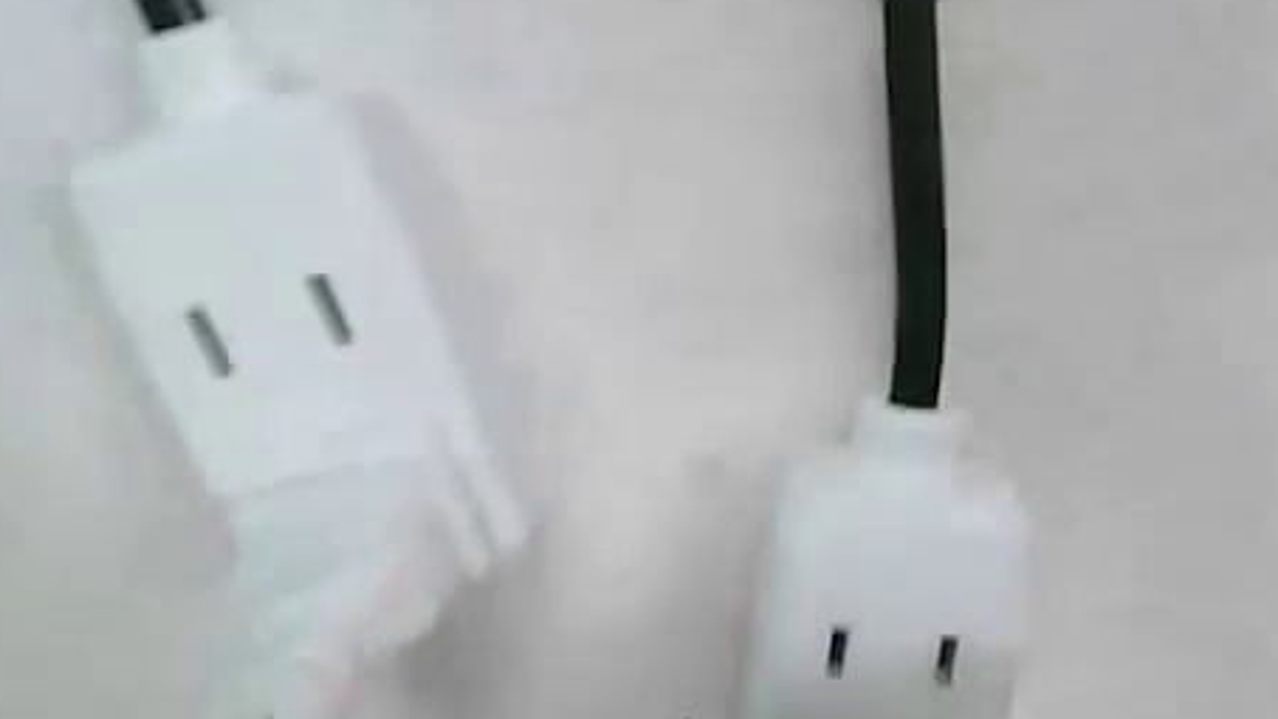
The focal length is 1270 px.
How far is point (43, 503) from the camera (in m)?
0.15
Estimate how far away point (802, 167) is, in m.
0.13
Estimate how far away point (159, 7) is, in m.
0.12
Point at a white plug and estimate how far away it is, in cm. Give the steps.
Position in the image: (892, 601)
Opposite edges: (757, 619), (1016, 657)
Apparent span = sqrt((1016 - 757)^2 + (657 - 619)^2) = 262 px
Real span: about 3.1 cm
Depth = focal length * real span / apparent span = 1270 * 3.1 / 262 = 15.0 cm
